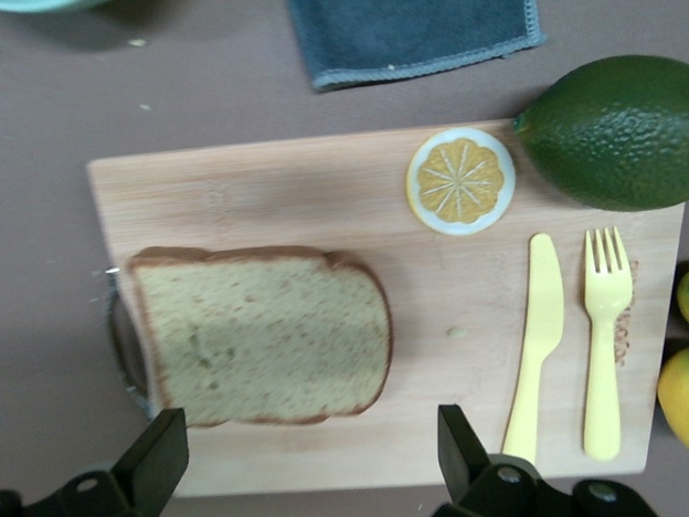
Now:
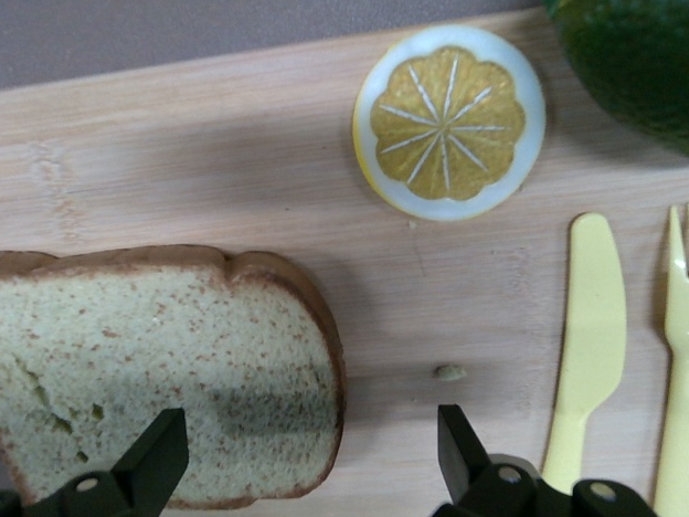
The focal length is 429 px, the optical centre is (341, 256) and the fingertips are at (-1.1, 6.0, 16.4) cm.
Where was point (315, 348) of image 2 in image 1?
[378, 310]
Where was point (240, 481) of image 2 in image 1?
[319, 402]
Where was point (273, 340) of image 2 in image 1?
[352, 305]
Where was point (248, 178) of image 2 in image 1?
[340, 206]
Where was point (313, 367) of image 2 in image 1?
[375, 322]
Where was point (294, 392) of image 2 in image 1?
[361, 340]
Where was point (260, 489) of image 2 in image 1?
[332, 409]
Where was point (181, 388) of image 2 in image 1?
[290, 336]
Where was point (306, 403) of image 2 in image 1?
[368, 347]
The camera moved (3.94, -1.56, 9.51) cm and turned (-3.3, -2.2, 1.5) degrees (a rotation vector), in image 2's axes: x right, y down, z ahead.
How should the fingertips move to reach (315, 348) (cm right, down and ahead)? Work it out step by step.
Same point in image 1: (378, 310)
Lens distortion: small
Corrected for the turn = (378, 310) rotated by (3.3, 2.2, -1.5) degrees = (395, 284)
Shift in x = 395 − 315 = 80 px
Pixels from centre = 395 − 341 = 54 px
Depth = (focal length × move right − pixels from centre × move ahead) / shift = (429 × 3.94 − 54 × 9.51) / 80 = (1690.26 − 513.54) / 80 = 1176.72 / 80 = 14.7 cm
Right of the camera = (x − centre x) × depth / focal length = (315 − 341) × 14.7 / 429 = -0.9 cm
Down from the camera = (y − centre y) × depth / focal length = (348 − 256) × 14.7 / 429 = 3.2 cm
From the fingertips = (right, down, depth) − fingertips = (-0.9, 3.2, 14.7) − (-1.1, 6.0, 16.4) = (0.2, -2.8, -1.7) cm
Would closing now pinch that exact spot? no
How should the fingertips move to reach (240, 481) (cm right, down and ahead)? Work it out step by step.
Same point in image 1: (319, 402)
Lens distortion: small
Corrected for the turn = (319, 402) rotated by (3.3, 2.2, -1.5) degrees = (339, 375)
Shift in y = 375 − 481 = -106 px
Pixels from centre = 375 − 256 = 119 px
Depth = (focal length × move down − pixels from centre × move ahead) / shift = (429 × (-1.56) − 119 × 9.51) / (-106) = (-669.24 − 1131.69) / (-106) = -1800.93 / (-106) = 17.0 cm
Right of the camera = (x − centre x) × depth / focal length = (240 − 341) × 17.0 / 429 = -4.0 cm
Down from the camera = (y − centre y) × depth / focal length = (481 − 256) × 17.0 / 429 = 8.9 cm
From the fingertips = (right, down, depth) − fingertips = (-4.0, 8.9, 17.0) − (-1.1, 6.0, 16.4) = (-2.9, 2.9, 0.6) cm
Would closing now pinch that exact spot? no
